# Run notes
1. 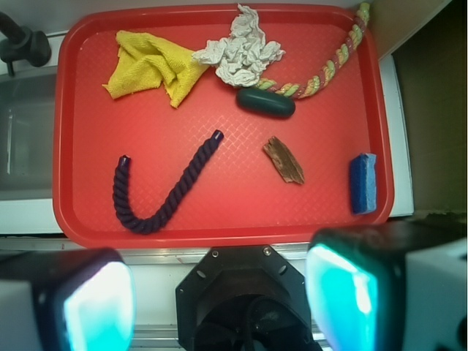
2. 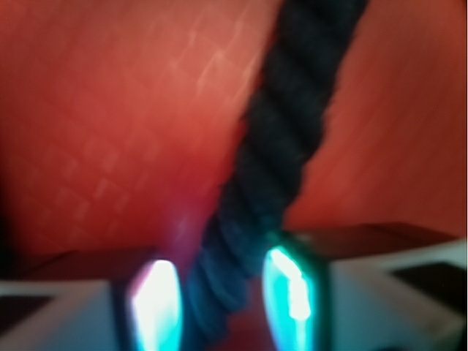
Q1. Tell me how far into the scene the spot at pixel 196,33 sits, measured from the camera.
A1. 6.9 cm

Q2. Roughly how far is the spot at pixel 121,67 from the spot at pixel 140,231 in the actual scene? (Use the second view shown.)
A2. 5.0 cm

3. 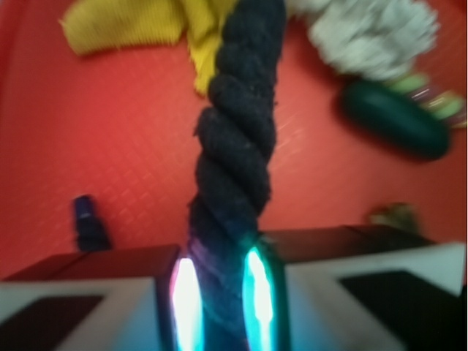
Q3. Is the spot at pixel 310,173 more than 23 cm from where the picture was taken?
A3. no

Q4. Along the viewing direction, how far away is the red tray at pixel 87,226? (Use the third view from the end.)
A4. 28.3 cm

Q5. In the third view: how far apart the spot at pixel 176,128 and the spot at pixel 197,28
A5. 5.6 cm

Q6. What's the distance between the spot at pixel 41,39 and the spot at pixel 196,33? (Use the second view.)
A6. 4.7 cm

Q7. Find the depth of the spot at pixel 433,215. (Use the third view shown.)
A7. 14.0 cm

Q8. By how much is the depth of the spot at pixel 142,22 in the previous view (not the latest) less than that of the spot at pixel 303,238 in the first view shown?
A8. 20.4 cm

